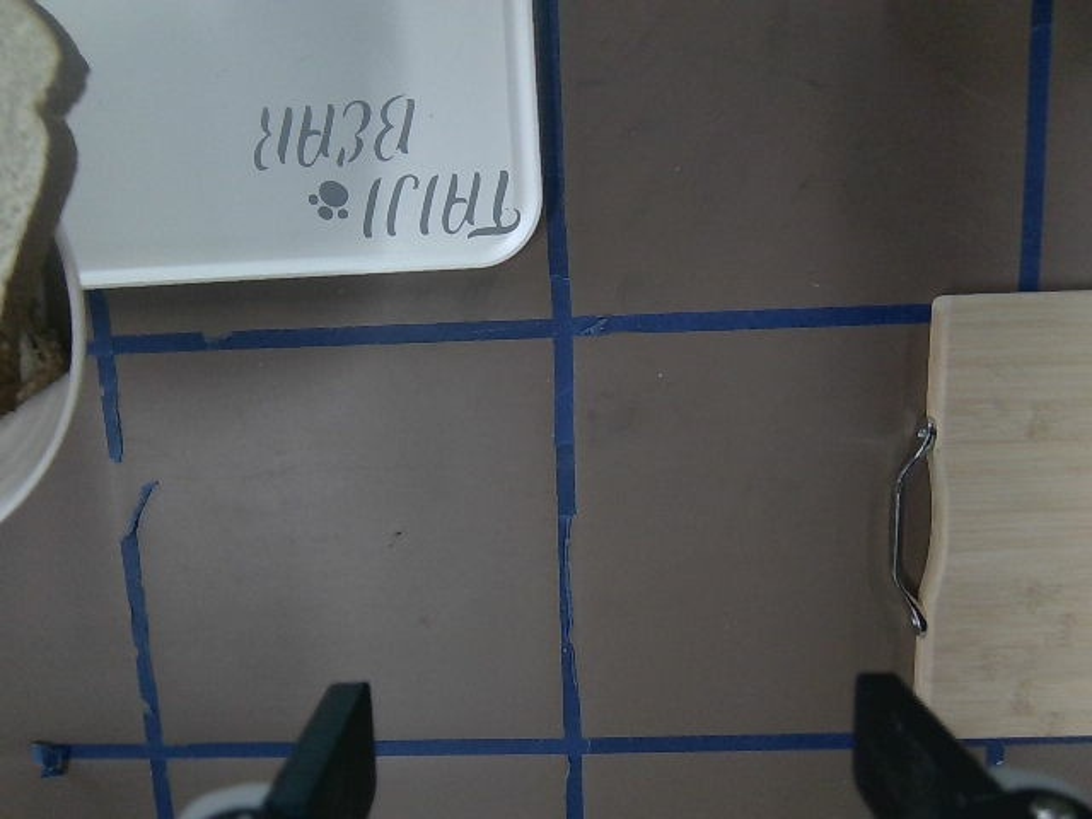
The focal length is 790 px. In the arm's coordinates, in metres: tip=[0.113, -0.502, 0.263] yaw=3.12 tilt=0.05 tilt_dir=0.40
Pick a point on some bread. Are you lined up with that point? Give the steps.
Bread: at (43, 69)
Where the gripper would land: (595, 462)
Error right in the image ≈ -0.166 m
Error up in the image ≈ 0.154 m
Image right, in the arm's axes = (cos(yaw), sin(yaw)) = (cos(3.12), sin(3.12)) = (-1.000, 0.022)
Image up, in the arm's axes = (-sin(yaw), cos(yaw)) = (-0.022, -1.000)
Move = error right × image right + error up × image up = -0.166 × (-1.000, 0.022) + 0.154 × (-0.022, -1.000) = (0.163, -0.158) m
New position = tip + move = (0.113, -0.502) + (0.163, -0.158) = (0.276, -0.660) m
Distance to move = √(0.163² + (-0.158)²) = 0.227 m
Lined up (within 0.02 m)? 0.227 ≥ 0.02, so no
